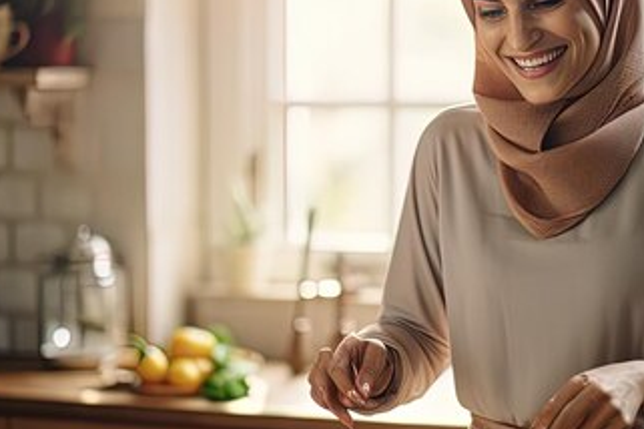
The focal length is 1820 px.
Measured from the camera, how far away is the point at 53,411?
3914 millimetres

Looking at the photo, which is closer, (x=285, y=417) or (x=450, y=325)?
(x=450, y=325)

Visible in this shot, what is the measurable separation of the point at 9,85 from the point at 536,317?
209 centimetres

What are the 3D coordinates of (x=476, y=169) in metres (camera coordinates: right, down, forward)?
(0.23, -0.07, 2.67)

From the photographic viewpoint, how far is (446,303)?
2663 millimetres

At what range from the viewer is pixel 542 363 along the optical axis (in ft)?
8.30

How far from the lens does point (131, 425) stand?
386 centimetres

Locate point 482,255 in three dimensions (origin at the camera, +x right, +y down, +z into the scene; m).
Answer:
(0.23, 0.06, 2.60)

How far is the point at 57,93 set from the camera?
4.31 meters

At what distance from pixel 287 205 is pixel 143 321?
1.56ft

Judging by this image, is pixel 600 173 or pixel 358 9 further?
pixel 358 9

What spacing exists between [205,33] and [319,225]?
0.55 metres

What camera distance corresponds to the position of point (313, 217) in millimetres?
4248

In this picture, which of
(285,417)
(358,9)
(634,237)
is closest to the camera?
(634,237)

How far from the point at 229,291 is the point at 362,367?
6.24ft

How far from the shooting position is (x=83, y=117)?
4.32m

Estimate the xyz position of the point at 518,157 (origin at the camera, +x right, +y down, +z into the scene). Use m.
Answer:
(0.28, -0.08, 2.58)

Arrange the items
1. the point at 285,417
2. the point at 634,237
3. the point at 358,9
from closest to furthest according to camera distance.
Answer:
the point at 634,237, the point at 285,417, the point at 358,9

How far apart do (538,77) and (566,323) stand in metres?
0.35

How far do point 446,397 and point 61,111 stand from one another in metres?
1.17

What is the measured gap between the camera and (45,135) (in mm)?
4376

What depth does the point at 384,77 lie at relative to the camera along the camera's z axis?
4376 mm

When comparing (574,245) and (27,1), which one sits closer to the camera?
(574,245)
